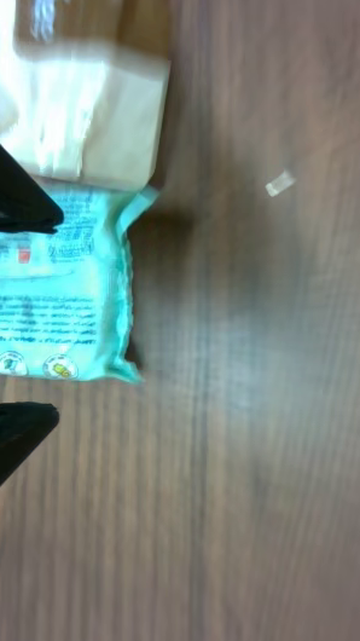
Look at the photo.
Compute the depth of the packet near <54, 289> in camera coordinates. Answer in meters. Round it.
I'd estimate 0.15 m.
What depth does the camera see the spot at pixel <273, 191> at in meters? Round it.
I'd say 0.17 m.
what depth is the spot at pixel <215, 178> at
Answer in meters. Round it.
Looks like 0.17 m.
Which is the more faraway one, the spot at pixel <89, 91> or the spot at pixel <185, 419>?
My answer is the spot at pixel <185, 419>.
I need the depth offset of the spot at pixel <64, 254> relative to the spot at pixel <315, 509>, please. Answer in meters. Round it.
Close to -0.03 m.
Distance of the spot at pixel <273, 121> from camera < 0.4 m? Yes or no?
Yes
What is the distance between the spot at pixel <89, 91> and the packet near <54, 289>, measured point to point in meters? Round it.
Around 0.08 m.
